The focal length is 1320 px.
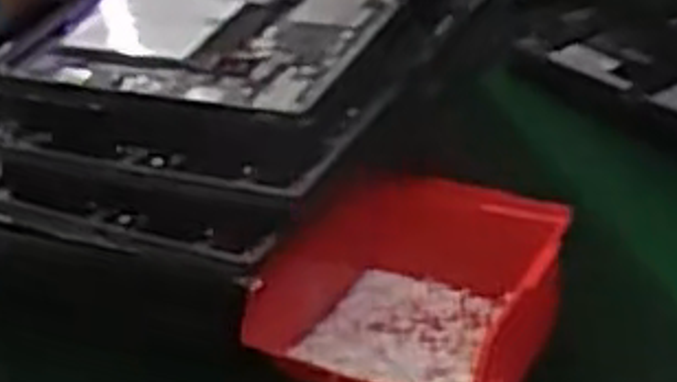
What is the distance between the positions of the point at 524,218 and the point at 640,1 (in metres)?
0.37

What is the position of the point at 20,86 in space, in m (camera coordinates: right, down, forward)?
(-0.149, -0.049, 0.617)

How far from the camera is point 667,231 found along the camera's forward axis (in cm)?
87.1

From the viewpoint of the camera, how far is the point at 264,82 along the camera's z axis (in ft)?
1.94

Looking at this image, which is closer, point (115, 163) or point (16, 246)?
point (115, 163)

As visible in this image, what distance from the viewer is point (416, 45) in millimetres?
665

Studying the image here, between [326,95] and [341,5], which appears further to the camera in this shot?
[341,5]

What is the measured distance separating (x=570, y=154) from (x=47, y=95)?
0.39 m

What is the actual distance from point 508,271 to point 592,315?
0.05 meters

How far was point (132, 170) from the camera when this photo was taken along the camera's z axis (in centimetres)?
59.2

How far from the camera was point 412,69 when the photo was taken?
657mm

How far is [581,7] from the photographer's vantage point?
1.00 meters

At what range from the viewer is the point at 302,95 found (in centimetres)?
56.9

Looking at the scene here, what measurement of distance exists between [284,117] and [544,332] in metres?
0.18

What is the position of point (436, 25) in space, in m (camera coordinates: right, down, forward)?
(0.051, -0.086, 0.682)

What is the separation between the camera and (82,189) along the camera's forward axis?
2.008 feet

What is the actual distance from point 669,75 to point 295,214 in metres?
0.40

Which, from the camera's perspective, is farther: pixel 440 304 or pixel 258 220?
pixel 440 304

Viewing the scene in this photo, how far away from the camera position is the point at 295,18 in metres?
0.65

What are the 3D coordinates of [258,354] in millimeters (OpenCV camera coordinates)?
(-38, 77, 619)

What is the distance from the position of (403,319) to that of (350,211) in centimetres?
6.3
